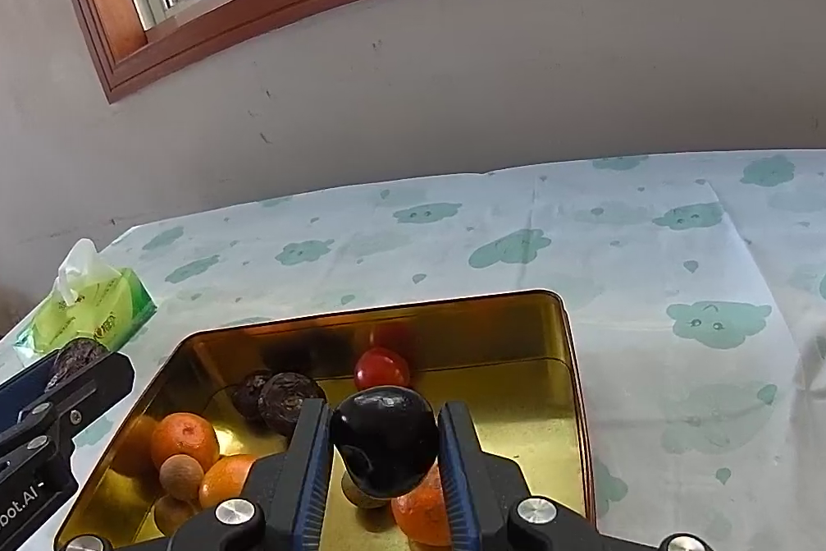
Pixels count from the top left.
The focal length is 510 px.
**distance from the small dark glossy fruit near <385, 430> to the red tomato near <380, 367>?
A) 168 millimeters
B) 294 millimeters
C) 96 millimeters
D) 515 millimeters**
A) 168 millimeters

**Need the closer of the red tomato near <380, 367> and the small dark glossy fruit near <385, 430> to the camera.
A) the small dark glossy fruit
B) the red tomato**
A) the small dark glossy fruit

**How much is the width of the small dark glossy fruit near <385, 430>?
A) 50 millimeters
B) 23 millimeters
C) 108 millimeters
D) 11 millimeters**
B) 23 millimeters

